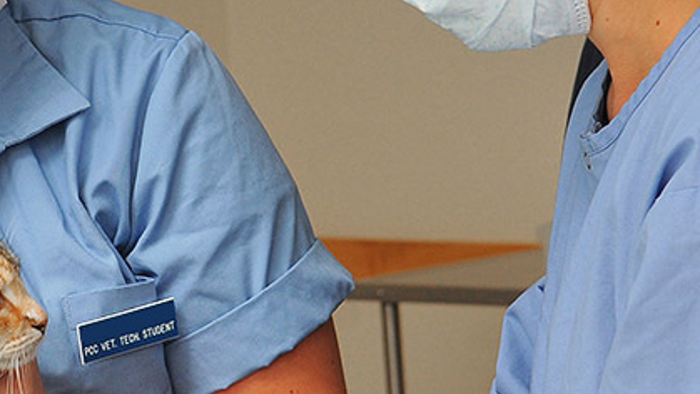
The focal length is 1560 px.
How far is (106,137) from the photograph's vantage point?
1634 millimetres

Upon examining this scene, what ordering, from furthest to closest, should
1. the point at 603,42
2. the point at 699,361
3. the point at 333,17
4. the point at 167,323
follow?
the point at 333,17 → the point at 167,323 → the point at 603,42 → the point at 699,361

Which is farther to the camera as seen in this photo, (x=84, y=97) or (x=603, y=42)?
(x=84, y=97)

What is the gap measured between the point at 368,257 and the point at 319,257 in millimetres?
3003

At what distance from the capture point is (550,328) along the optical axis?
129cm

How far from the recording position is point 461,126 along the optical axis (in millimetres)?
4466

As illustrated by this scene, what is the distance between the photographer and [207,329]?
1616mm

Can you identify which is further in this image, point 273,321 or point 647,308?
point 273,321

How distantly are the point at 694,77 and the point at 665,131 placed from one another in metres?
0.04

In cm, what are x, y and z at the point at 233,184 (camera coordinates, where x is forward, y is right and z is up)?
(164, -12, 1)

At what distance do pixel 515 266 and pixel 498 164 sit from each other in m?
0.71

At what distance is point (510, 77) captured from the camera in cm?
433

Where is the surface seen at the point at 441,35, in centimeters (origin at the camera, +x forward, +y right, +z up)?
(444, 25, 45)

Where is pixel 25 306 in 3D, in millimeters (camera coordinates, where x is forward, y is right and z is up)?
(1465, -308, -104)

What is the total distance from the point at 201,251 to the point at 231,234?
1.5 inches

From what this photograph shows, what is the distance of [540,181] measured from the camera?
4.37 metres

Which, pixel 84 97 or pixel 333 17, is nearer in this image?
pixel 84 97

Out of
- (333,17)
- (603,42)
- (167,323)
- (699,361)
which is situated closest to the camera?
(699,361)

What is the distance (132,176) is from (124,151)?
0.09ft

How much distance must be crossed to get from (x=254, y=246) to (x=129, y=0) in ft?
10.4

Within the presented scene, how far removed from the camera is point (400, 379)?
3.99m

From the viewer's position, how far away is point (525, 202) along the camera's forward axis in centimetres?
440

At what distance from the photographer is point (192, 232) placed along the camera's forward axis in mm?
1617
